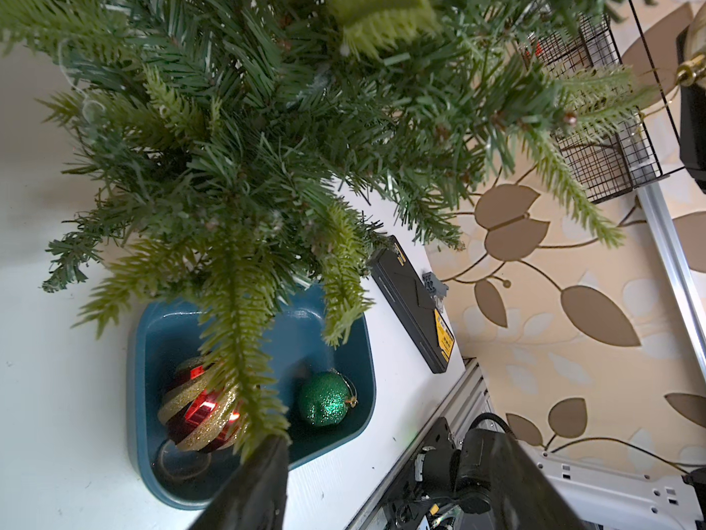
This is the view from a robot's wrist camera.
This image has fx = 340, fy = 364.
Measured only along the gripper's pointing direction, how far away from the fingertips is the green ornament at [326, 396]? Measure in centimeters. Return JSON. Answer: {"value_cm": 20.3}
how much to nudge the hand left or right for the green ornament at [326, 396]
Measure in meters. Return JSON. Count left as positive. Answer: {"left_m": 0.070}
